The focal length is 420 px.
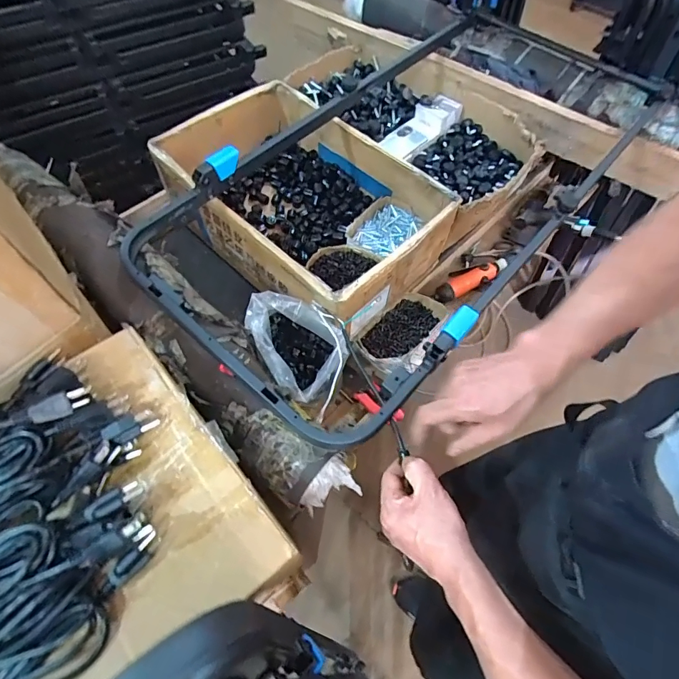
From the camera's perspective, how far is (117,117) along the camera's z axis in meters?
1.416

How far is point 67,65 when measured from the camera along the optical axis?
1247 millimetres

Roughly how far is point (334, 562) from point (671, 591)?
1143 mm

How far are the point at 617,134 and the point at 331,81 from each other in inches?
27.20

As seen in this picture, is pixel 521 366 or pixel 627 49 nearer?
pixel 521 366

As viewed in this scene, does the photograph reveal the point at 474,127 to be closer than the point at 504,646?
No

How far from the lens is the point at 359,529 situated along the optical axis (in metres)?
1.315

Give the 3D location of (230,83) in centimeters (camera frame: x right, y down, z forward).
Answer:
(-42.6, -100.0, 164.1)

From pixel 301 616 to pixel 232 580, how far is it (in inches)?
36.40

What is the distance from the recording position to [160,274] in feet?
2.081

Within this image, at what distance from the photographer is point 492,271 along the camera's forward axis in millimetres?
933

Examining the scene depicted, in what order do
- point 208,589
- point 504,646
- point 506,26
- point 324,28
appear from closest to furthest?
point 504,646 < point 208,589 < point 506,26 < point 324,28

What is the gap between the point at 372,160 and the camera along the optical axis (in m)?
0.878

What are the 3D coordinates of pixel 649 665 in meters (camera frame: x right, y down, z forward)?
(0.203, 0.214, 0.276)

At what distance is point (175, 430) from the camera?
0.470 meters

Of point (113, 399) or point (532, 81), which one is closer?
point (113, 399)

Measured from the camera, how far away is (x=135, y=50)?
135.4 cm

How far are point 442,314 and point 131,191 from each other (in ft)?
5.909

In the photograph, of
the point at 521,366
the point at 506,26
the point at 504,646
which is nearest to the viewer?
the point at 504,646

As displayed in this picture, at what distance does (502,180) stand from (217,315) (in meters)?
0.732

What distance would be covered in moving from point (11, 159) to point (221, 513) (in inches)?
30.60

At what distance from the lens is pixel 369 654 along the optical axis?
1.142m

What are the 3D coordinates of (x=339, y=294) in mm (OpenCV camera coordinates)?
(-1, -71, 660)
